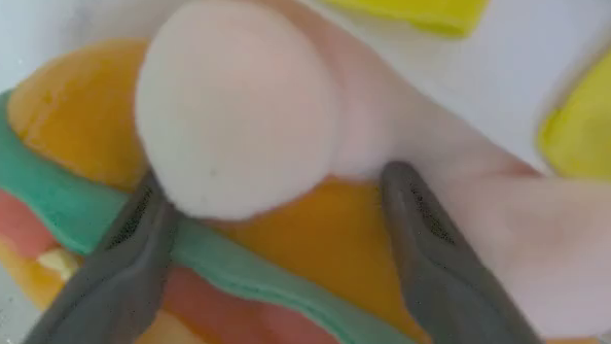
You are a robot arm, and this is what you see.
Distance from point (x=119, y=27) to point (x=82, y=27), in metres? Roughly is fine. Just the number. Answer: 0.01
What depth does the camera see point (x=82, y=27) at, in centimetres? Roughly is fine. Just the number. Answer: 14
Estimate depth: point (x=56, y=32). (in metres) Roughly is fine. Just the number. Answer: 0.14
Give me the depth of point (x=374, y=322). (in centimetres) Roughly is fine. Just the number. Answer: 10
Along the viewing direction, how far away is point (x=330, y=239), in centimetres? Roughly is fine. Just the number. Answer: 11
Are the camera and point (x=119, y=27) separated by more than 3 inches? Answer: yep
